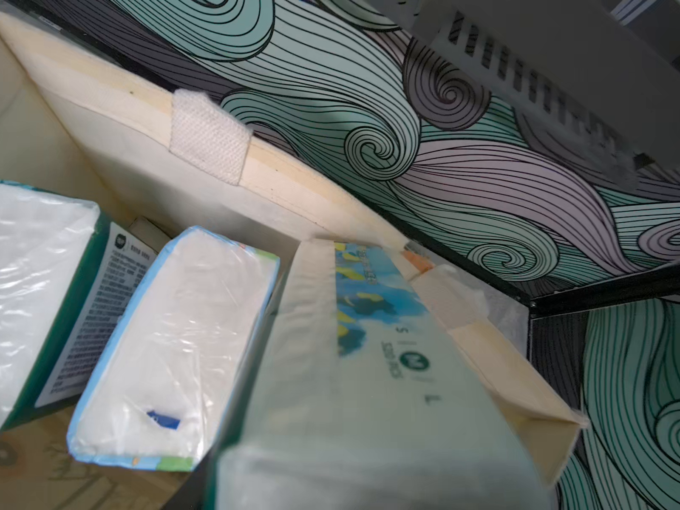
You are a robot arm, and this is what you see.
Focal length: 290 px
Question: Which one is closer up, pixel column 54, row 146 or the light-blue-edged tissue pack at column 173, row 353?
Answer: The light-blue-edged tissue pack at column 173, row 353.

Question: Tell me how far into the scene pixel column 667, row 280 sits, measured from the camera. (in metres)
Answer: 0.455 metres.

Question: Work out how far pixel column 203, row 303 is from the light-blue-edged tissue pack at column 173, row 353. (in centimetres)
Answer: 2.5 centimetres.

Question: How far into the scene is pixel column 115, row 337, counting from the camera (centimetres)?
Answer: 13.1 centimetres.

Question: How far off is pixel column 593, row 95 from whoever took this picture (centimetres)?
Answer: 18.3 centimetres.

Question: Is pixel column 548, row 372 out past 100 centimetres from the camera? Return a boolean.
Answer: False

